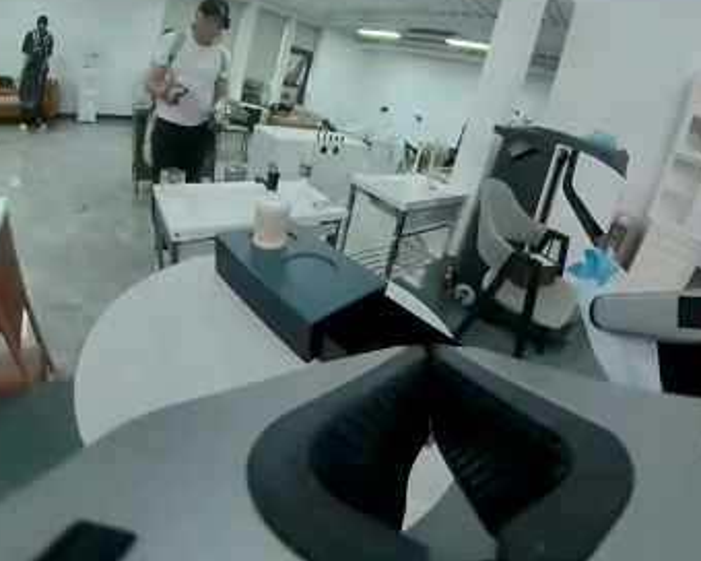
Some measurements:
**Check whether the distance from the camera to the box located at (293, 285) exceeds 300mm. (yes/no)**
yes

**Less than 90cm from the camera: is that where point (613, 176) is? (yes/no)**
no

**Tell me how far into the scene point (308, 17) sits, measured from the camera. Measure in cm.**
496.4cm

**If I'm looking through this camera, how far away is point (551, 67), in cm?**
390.1cm

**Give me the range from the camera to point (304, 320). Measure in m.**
0.404m

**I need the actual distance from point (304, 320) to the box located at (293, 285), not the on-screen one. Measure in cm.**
6.8cm

